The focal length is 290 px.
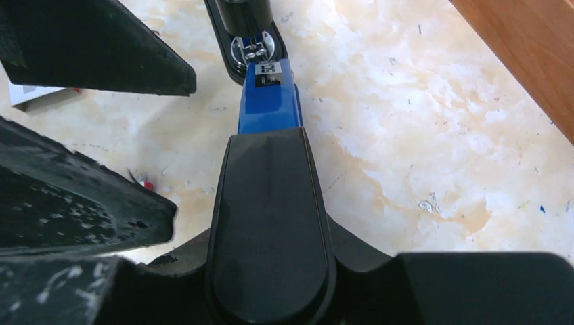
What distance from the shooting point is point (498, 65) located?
18.6 cm

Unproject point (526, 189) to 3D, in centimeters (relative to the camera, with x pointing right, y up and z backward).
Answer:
(13.7, -1.5, -16.5)

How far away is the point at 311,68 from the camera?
7.60 inches

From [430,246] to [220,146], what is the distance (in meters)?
0.135

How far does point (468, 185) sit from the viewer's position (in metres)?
0.168

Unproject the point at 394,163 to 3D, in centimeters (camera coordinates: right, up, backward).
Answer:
(6.3, 0.1, -17.3)

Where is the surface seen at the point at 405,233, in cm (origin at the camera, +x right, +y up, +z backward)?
(6.6, -3.8, -16.3)

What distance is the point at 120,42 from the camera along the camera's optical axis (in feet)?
0.397

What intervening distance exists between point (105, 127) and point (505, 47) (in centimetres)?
25.9

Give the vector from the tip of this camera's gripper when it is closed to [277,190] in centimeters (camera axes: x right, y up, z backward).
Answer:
(0.1, 1.3, 6.5)

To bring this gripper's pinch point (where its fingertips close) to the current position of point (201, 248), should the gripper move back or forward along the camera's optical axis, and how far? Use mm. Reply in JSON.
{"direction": "back", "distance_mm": 66}

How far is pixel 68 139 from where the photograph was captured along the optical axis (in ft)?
0.622

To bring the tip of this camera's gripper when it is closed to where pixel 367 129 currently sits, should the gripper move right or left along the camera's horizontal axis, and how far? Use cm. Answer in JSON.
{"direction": "right", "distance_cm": 5.3}

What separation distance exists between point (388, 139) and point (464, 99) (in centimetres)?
5.6

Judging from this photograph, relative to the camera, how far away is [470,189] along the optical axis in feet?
0.548

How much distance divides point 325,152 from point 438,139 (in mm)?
68

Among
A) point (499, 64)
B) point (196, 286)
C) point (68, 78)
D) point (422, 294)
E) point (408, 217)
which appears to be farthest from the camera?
point (499, 64)

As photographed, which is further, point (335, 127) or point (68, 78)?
point (335, 127)

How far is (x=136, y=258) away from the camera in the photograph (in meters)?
0.167

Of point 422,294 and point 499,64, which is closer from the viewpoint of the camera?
point 422,294

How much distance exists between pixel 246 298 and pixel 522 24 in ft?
0.673

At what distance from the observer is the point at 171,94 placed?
5.57 inches

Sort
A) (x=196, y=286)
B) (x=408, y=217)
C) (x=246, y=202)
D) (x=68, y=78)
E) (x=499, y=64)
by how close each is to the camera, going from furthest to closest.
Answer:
(x=499, y=64) > (x=408, y=217) > (x=68, y=78) > (x=246, y=202) > (x=196, y=286)

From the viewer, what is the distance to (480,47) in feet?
0.624

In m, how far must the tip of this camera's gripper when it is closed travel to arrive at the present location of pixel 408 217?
0.075

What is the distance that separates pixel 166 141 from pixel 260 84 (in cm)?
8.5

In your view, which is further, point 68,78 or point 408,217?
point 408,217
